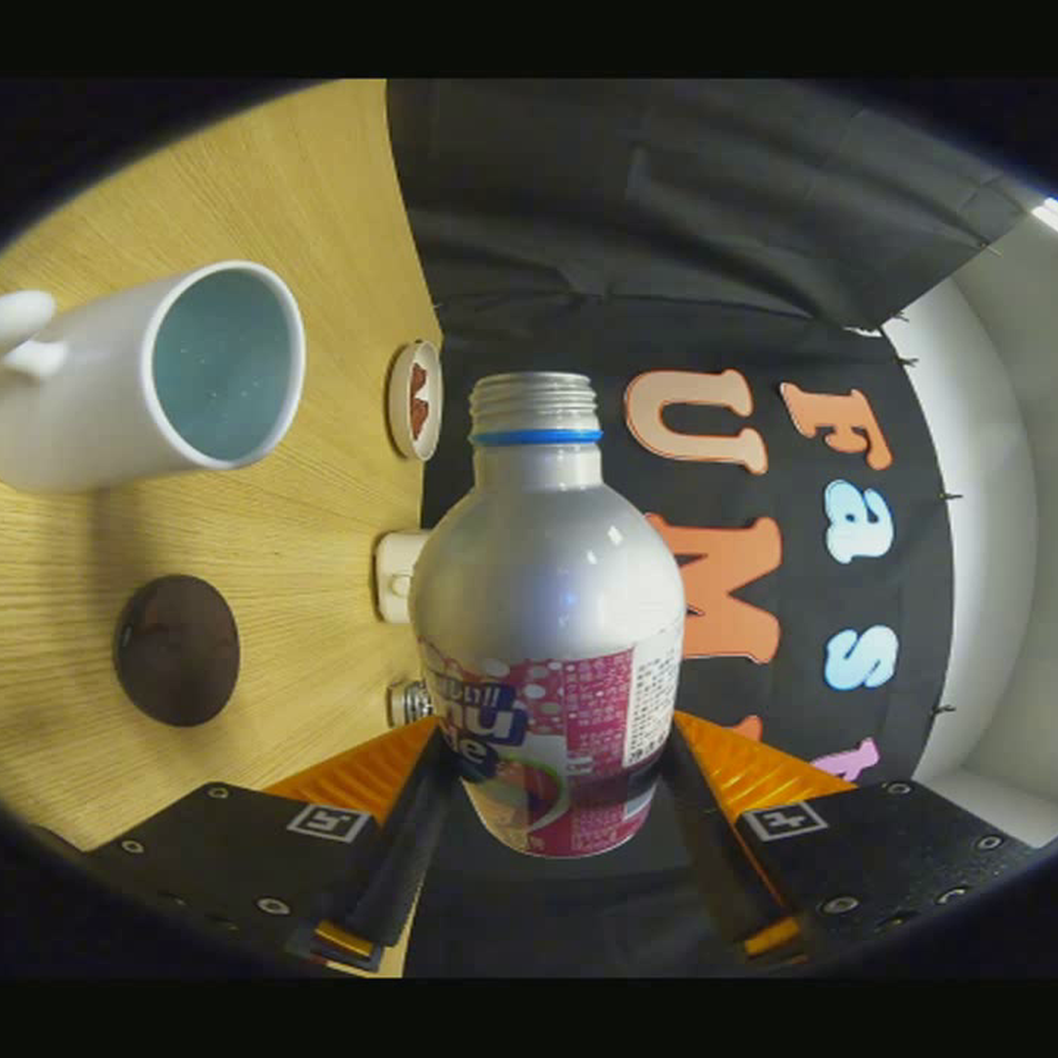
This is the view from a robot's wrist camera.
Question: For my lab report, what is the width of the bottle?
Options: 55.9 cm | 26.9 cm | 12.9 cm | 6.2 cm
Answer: 6.2 cm

